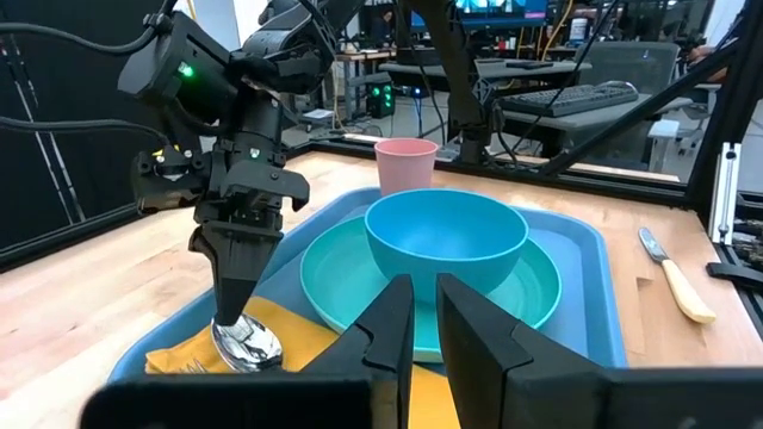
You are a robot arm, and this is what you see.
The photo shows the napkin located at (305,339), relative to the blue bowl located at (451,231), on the left.
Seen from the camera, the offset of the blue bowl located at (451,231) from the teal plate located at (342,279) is 0.118 meters to the right, 0.050 meters up and 0.014 meters forward.
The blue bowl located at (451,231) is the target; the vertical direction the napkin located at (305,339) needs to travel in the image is up.
